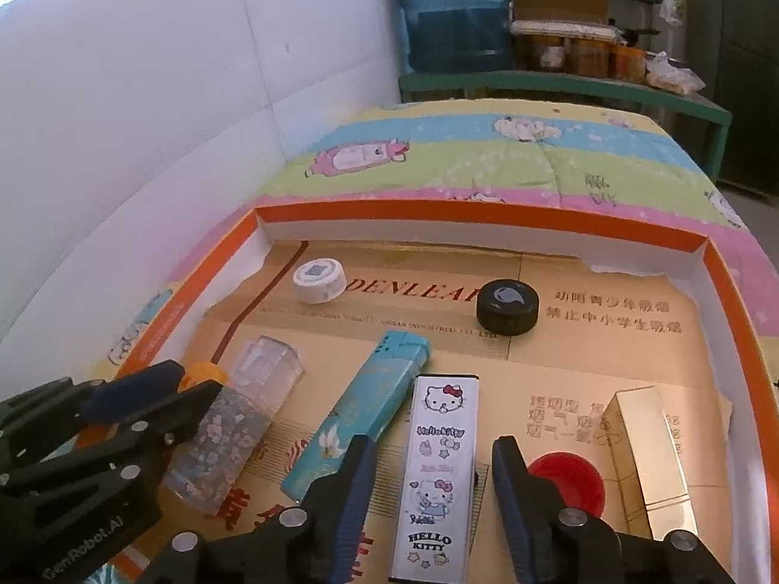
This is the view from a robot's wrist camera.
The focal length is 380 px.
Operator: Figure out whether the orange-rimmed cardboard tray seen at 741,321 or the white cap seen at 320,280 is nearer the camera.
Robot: Going with the orange-rimmed cardboard tray.
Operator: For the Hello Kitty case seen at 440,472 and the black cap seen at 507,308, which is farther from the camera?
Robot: The farther one is the black cap.
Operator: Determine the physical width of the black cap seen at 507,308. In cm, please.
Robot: I'd put it at 2.9cm.
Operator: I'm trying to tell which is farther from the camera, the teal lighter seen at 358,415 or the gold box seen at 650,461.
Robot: The teal lighter, I'd say.
